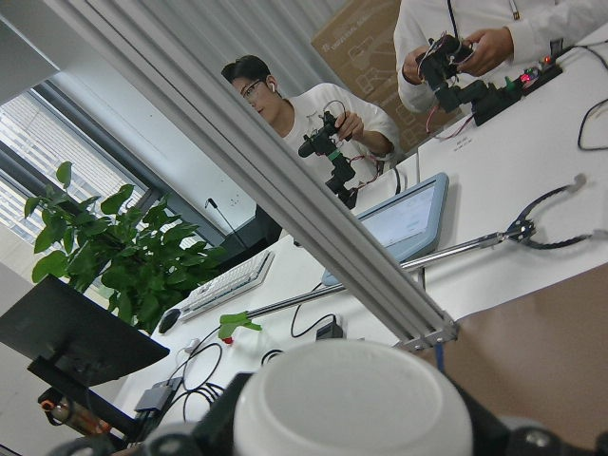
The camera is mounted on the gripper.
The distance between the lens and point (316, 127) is 1572 millimeters.
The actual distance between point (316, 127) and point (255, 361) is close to 884 millimeters.
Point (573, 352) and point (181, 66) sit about 459 millimeters from each other.
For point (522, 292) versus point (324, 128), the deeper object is point (324, 128).
